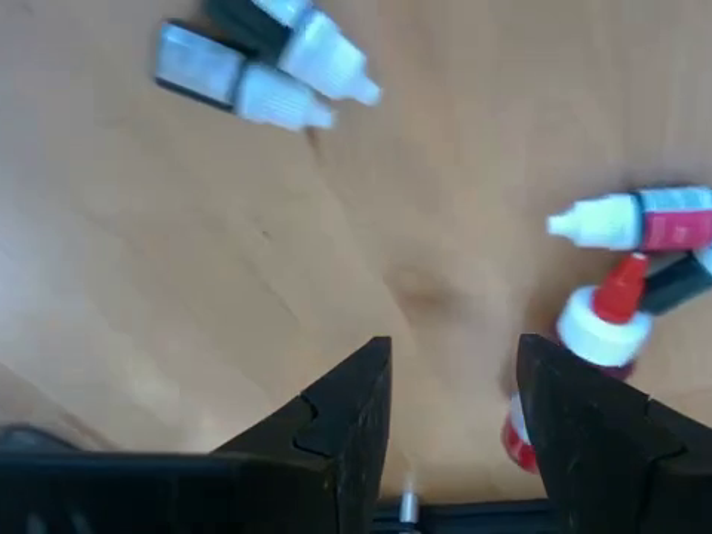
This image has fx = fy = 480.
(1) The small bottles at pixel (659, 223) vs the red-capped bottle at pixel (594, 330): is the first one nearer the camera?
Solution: Yes
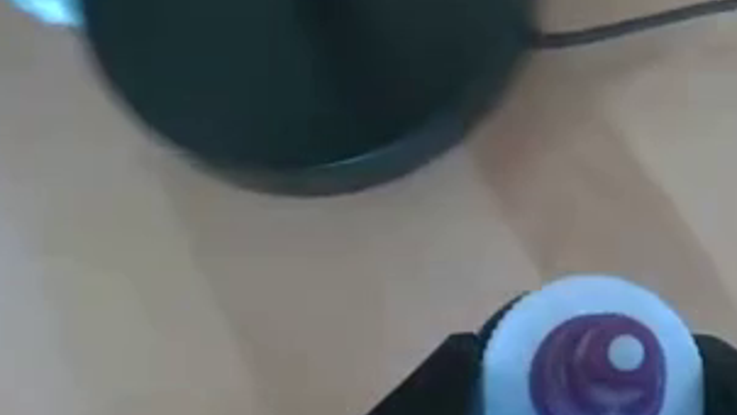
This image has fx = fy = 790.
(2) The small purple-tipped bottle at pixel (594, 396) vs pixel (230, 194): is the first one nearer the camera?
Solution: Yes
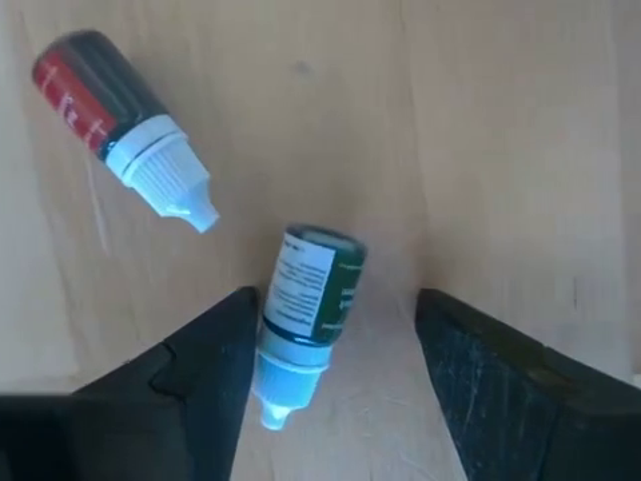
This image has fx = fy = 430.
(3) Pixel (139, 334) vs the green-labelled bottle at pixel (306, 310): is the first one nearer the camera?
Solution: No
